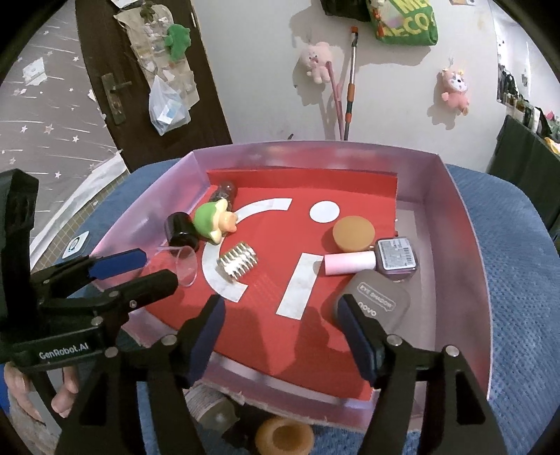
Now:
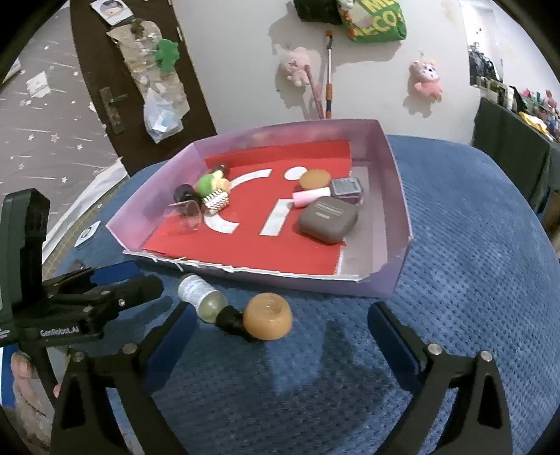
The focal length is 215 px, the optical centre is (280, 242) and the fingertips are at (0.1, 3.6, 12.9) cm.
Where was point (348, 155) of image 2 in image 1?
[393, 194]
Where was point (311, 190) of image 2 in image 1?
[349, 254]
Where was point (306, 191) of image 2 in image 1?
[342, 254]
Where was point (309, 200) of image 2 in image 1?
[347, 269]
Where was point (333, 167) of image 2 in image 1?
[374, 210]
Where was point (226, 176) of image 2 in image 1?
[232, 204]
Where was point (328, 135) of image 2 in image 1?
[368, 164]
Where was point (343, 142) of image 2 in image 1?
[389, 176]
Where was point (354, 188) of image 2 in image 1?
[407, 260]
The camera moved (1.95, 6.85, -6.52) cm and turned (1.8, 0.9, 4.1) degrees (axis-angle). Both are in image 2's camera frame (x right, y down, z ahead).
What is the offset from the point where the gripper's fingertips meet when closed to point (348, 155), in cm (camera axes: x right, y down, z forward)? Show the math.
Match in image 1: (393, 194)
Lens distortion: too large to triangulate
Estimated depth ≈ 27.6 cm
Right of the camera ≈ 9.6 cm
Down from the camera ≈ -12.4 cm
From the fingertips = (right, down, depth) - fingertips = (9.6, -12.4, 27.6) - (0.1, 3.6, 12.9) = (9.5, -16.0, 14.7) cm
Between the fingers? no
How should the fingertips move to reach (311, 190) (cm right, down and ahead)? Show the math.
Match in image 1: (349, 254)
Lens distortion: small
Without the rotation = (349, 254) rotated by (-1.8, -0.9, -4.1) degrees = (346, 256)
Disparity in y = 256 - 190 = 66 px
Pixels from centre = 256 - 242 = 14 px
Depth = (focal length × move down - pixels from centre × move ahead) / disparity = (215 × 6.85 - 14 × (-6.52)) / 66 = (1472.75 - (-91.28)) / 66 = 1564.03 / 66 = 23.7 cm
Right of the camera ≈ 3.5 cm
Down from the camera ≈ -5.9 cm
From the fingertips = (right, down, depth) - fingertips = (3.5, -5.9, 23.7) - (0.1, 3.6, 12.9) = (3.4, -9.5, 10.8) cm
Between the fingers? no
